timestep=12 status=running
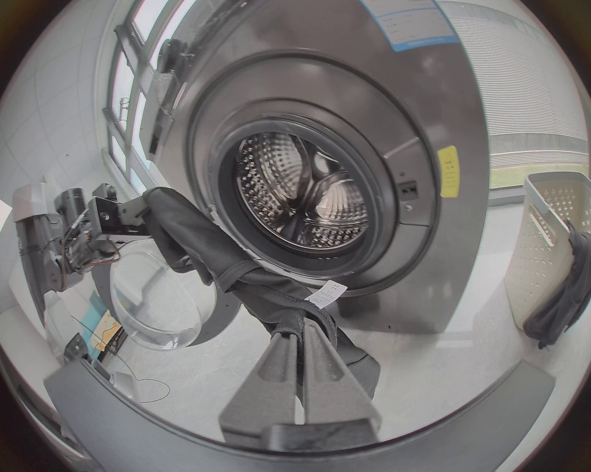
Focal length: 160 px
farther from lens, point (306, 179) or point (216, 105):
point (306, 179)
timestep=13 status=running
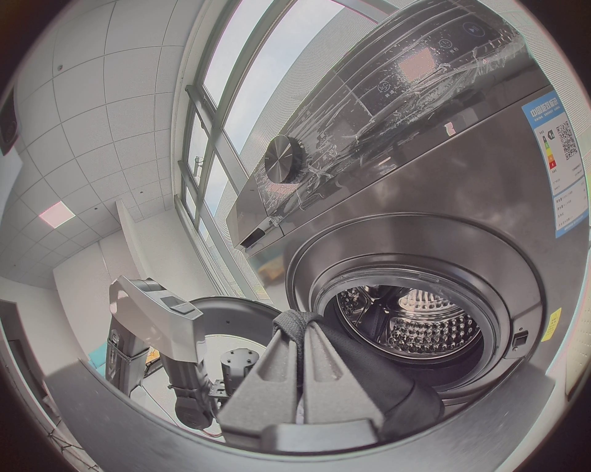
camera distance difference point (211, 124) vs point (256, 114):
12.2 in
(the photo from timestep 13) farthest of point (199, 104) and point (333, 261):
point (199, 104)
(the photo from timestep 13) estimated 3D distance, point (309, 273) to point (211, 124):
72.6 in
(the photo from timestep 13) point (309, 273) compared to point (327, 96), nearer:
point (327, 96)
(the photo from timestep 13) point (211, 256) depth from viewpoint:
139.3 in
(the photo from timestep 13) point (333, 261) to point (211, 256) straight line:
154.6 in
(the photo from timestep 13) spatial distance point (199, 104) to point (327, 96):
81.7 in
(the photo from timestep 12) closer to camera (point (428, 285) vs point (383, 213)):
point (383, 213)
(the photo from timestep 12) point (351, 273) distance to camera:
11.5 in
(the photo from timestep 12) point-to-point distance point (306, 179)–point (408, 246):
15.7 in
